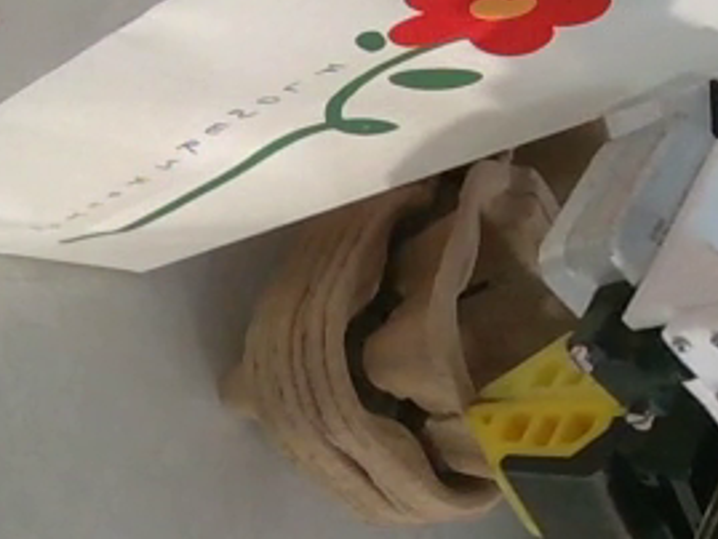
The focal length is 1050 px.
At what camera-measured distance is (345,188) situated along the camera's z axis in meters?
0.292

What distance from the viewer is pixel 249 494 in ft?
1.292

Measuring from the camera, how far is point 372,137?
0.841 feet

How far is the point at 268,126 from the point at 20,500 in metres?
0.158

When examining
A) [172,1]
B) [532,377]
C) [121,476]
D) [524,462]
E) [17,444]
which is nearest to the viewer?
[172,1]

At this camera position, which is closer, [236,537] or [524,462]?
[524,462]

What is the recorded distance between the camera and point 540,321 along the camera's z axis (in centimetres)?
38.2

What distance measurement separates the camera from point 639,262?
19.9 centimetres

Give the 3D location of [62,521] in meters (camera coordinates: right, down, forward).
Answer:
(-0.095, 0.081, 0.336)

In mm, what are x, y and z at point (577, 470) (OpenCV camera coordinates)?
(52, 48, 246)

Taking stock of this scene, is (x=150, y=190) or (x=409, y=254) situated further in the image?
(x=409, y=254)

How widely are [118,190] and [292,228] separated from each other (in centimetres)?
16.5

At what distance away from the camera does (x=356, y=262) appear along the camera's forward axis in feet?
1.120

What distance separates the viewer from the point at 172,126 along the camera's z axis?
0.783ft

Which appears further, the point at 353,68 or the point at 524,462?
the point at 524,462

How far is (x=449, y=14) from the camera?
0.198 meters

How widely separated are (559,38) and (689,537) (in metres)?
0.127

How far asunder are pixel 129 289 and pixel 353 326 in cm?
8.6

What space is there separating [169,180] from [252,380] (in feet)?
0.317

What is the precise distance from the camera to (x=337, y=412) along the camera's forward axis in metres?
0.324

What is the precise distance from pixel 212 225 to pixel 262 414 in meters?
0.069

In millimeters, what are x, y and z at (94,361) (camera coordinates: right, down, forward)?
(-89, 32, 358)

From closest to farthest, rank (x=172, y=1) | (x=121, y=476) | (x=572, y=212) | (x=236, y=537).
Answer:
1. (x=172, y=1)
2. (x=572, y=212)
3. (x=121, y=476)
4. (x=236, y=537)
